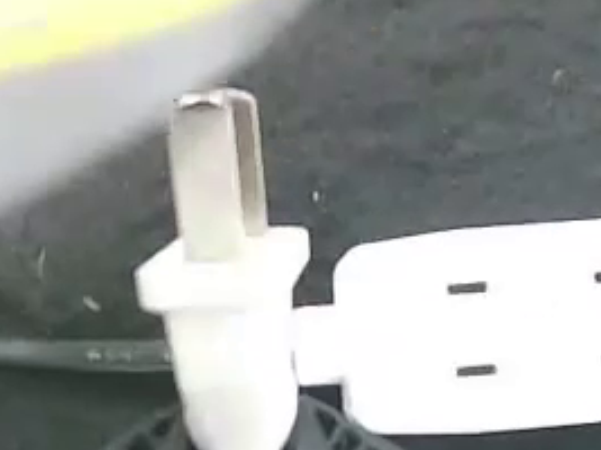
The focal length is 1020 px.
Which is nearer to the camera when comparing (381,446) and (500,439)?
(381,446)

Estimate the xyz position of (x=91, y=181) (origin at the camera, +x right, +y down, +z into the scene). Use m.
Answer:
(-0.034, -0.007, 0.167)

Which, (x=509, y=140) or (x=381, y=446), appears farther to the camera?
(x=509, y=140)

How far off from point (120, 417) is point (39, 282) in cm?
2.5

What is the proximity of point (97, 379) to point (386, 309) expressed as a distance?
1.91 inches

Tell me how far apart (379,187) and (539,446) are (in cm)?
4.9

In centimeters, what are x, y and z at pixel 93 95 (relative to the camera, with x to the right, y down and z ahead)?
(-3.4, -2.1, 17.0)

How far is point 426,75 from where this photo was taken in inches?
6.72

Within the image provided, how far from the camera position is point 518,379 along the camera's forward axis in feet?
0.473

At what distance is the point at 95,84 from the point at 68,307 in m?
0.037

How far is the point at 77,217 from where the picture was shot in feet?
0.545

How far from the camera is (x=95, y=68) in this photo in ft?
0.560

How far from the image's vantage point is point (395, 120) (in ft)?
0.556

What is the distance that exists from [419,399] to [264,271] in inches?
1.71

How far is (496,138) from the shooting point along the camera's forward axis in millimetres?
169

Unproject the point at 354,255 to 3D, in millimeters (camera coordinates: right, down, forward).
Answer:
(8, 4, 150)

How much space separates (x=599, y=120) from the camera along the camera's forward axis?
0.558 ft

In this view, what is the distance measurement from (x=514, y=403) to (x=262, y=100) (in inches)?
2.53

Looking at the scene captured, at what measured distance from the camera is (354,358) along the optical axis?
0.481 feet

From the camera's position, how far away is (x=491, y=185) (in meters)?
0.168
